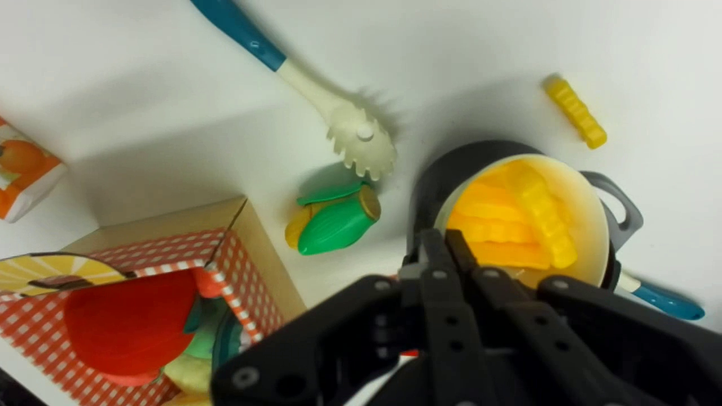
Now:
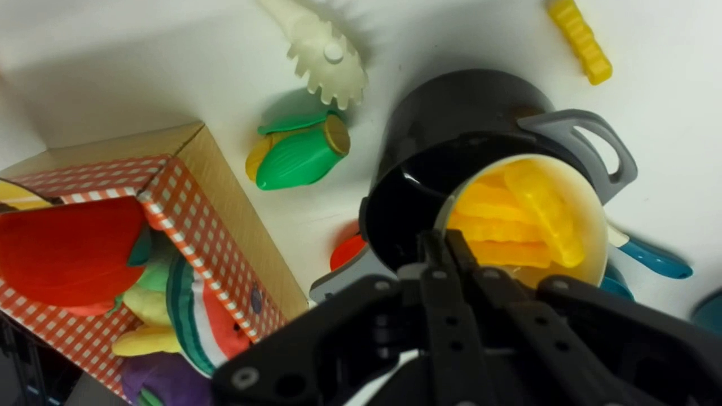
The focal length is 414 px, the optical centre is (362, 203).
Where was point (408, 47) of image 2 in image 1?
[429, 125]
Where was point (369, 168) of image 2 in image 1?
[397, 230]
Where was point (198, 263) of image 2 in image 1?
[251, 326]
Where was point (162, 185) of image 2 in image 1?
[223, 256]
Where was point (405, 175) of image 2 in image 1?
hidden
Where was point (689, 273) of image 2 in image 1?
[701, 314]
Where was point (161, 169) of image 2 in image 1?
[221, 241]
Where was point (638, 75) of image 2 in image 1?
[630, 138]
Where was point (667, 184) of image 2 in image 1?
[669, 231]
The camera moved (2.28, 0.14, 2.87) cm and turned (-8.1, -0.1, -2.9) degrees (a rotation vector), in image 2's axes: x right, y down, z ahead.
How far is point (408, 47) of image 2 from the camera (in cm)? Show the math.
Match in image 1: (429, 125)
Lens distortion: small
With the camera's turn undone = (429, 125) rotated by (8.1, 0.1, 2.9) degrees = (438, 66)
Parallax in x = 438 - 408 = 30 px
Pixels from centre = 438 - 362 = 76 px
Depth = (focal length · move right - pixels from centre · move ahead) / parallax = (414 · 2.28 - 76 · 2.87) / 30 = (943.92 - 218.12) / 30 = 725.8 / 30 = 24.2 cm
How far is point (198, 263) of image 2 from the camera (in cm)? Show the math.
Match in image 1: (251, 326)
Lens distortion: small
With the camera's turn undone = (251, 326) rotated by (8.1, 0.1, 2.9) degrees = (251, 259)
Parallax in x = 251 - 198 = 53 px
Pixels from centre = 251 - 362 = -111 px
Depth = (focal length · move right - pixels from centre · move ahead) / parallax = (414 · 2.28 - (-111) · 2.87) / 53 = (943.92 - (-318.57)) / 53 = 1262.49 / 53 = 23.8 cm
